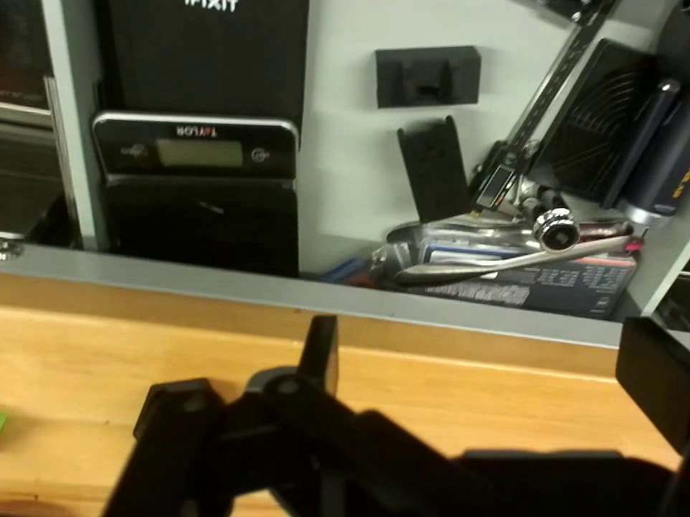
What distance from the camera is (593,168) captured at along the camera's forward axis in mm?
443

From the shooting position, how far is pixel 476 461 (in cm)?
9.7

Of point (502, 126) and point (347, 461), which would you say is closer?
point (347, 461)

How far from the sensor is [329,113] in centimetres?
43.2

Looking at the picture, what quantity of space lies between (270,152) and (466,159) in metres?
0.167

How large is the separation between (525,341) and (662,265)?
0.149m

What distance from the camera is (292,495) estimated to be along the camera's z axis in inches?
4.46

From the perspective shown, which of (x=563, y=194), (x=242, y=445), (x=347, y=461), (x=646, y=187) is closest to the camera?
(x=347, y=461)

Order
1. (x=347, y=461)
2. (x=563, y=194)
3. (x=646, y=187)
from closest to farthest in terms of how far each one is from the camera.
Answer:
(x=347, y=461)
(x=646, y=187)
(x=563, y=194)

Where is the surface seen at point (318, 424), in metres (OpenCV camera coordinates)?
(-0.005, 0.031, 0.099)

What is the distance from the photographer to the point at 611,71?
398 mm

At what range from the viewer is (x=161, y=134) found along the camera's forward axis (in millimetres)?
405

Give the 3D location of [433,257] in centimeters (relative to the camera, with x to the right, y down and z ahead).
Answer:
(8.0, -0.1, 47.2)

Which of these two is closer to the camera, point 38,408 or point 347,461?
point 347,461

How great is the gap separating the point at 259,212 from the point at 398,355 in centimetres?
16.6

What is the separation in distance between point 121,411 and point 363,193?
0.875ft

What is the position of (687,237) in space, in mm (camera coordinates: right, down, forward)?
(285, -18, 421)

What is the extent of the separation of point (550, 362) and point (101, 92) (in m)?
0.399

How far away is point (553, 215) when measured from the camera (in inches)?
16.96

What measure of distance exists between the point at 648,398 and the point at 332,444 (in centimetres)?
9.7

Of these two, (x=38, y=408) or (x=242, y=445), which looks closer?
(x=242, y=445)

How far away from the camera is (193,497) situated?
0.288 ft

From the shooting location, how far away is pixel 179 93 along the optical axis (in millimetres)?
394
